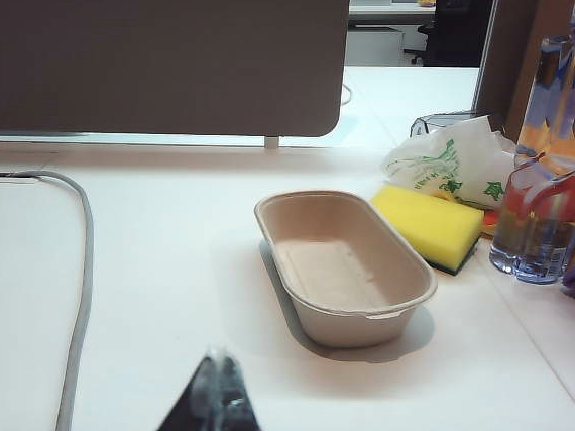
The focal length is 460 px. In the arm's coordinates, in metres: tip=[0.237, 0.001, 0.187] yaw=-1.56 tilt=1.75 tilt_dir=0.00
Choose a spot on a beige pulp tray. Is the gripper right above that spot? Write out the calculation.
Beige pulp tray: at (344, 270)
Where the gripper would land: below the image
Offset right in the image ≈ 0.073 m
Offset up in the image ≈ 0.280 m
Image right, in the arm's axes = (cos(yaw), sin(yaw)) = (cos(-1.56), sin(-1.56)) = (0.011, -1.000)
Image up, in the arm's axes = (-sin(yaw), cos(yaw)) = (1.000, 0.011)
Move = offset right × image right + offset up × image up = 0.073 × (0.011, -1.000) + 0.280 × (1.000, 0.011) = (0.281, -0.070) m
New position = tip + move = (0.237, 0.001) + (0.281, -0.070) = (0.518, -0.069) m
Distance to move = √(0.281² + (-0.070)²) = 0.290 m
Lined up (within 0.02 m)? 0.290 ≥ 0.02, so no
